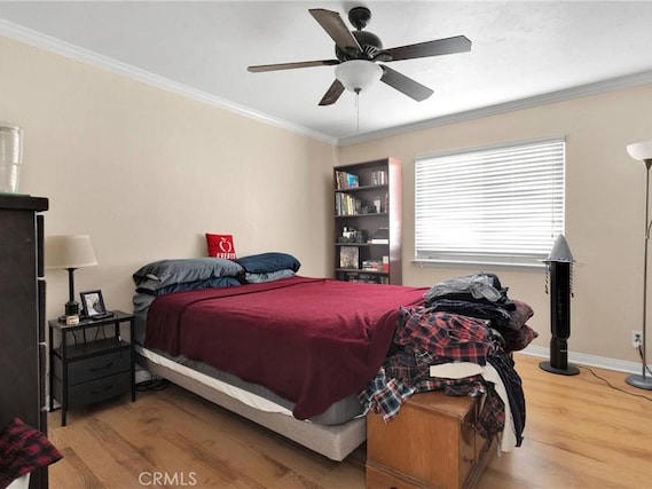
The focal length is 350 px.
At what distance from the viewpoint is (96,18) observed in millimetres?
2259

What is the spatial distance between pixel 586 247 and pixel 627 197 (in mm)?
524

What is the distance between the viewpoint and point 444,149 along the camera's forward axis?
156 inches

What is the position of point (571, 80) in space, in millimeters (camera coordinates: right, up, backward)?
(2127, 1420, -2964)

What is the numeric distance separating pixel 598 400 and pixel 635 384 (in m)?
0.51

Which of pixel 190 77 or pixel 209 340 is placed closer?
pixel 209 340

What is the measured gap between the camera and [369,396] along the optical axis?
1.61 m

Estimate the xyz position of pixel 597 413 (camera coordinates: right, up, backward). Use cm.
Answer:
(175, -109, -219)

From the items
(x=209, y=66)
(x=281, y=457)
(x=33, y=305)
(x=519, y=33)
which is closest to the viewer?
(x=33, y=305)

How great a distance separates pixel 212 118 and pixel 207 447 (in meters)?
2.83

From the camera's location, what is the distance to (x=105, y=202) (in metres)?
2.78

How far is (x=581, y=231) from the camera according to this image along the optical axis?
3129 millimetres

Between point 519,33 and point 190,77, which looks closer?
point 519,33

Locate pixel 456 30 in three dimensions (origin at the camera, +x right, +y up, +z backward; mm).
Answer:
(866, 1417, -2294)

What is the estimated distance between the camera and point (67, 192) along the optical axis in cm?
259

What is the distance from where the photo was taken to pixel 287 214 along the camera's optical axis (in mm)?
4269

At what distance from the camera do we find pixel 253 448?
1.93m

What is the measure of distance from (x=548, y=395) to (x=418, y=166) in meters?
2.68

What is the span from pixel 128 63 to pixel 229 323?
2255mm

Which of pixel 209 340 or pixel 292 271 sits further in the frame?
pixel 292 271

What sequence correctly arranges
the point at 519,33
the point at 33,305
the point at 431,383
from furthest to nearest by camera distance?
the point at 519,33 → the point at 431,383 → the point at 33,305

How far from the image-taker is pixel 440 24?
2.23 m

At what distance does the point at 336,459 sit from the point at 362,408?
250 mm
